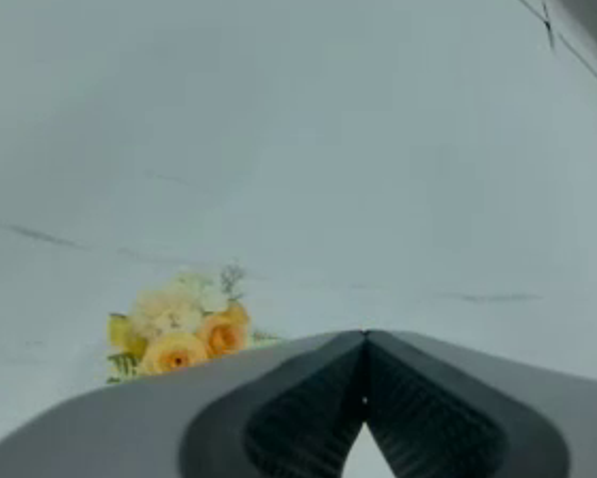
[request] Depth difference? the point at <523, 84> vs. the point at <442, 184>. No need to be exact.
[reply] 14 cm
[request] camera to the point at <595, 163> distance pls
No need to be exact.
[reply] 84 cm
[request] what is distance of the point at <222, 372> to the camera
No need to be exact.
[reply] 9 cm
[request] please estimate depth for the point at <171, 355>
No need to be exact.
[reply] 23 cm
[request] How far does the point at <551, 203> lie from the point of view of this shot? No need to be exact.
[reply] 70 cm
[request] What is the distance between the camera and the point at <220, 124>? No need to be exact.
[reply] 43 cm
